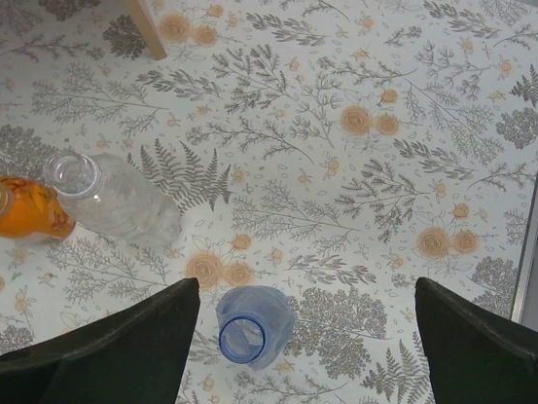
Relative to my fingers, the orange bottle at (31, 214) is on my left.
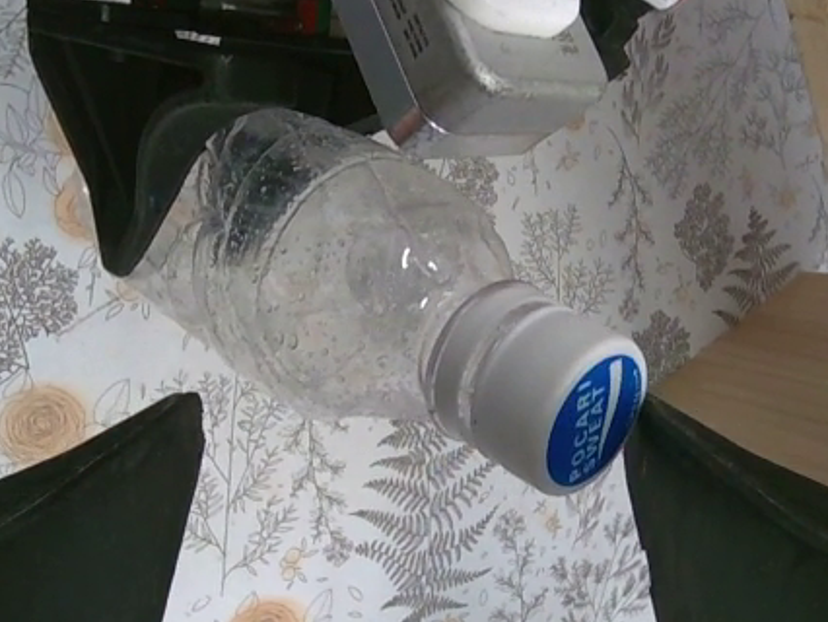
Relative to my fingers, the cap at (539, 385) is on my right.
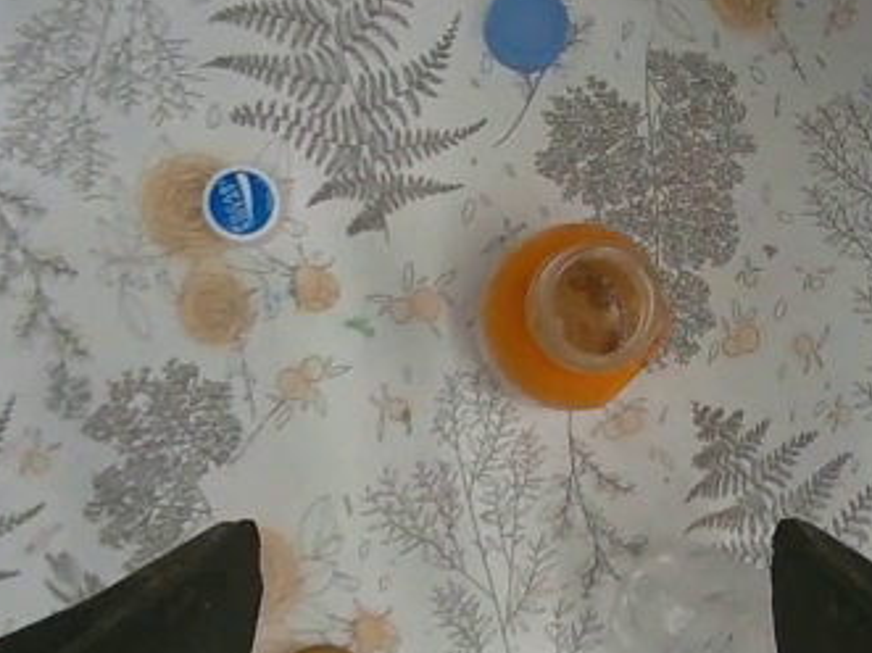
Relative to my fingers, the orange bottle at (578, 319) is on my right.
